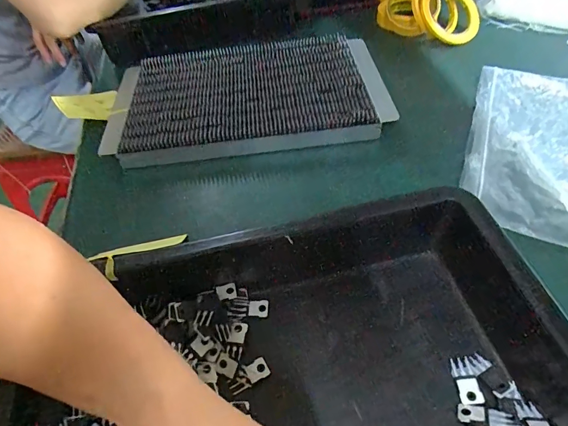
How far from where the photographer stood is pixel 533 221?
39.2cm

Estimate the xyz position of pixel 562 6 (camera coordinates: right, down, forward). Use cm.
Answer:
(50.1, -37.1, 70.1)

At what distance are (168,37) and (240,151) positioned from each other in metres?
0.379

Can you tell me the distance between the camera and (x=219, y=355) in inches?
12.21

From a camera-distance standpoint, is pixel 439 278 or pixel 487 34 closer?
pixel 439 278

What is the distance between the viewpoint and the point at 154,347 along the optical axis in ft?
0.710

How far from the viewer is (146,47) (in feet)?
2.414

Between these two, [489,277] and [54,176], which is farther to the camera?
[54,176]

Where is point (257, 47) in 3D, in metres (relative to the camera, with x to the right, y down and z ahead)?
(-0.043, -0.269, 0.620)

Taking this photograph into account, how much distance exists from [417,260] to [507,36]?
542mm

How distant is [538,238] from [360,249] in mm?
182

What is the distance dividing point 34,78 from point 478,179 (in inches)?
35.60

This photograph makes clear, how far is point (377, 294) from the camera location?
1.121 feet

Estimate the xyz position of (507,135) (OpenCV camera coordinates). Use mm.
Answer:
(277, -95, 480)

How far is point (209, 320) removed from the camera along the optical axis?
0.308 m

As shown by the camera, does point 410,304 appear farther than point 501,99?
No

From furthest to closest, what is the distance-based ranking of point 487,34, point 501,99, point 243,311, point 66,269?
point 487,34
point 501,99
point 243,311
point 66,269

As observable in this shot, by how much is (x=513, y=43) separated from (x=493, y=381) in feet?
1.962

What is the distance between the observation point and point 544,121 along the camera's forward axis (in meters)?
0.502

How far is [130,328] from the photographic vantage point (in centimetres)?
22.1

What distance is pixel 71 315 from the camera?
0.738 feet

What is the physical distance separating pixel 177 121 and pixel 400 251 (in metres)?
0.328

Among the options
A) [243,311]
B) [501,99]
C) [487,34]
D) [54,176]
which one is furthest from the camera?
[54,176]
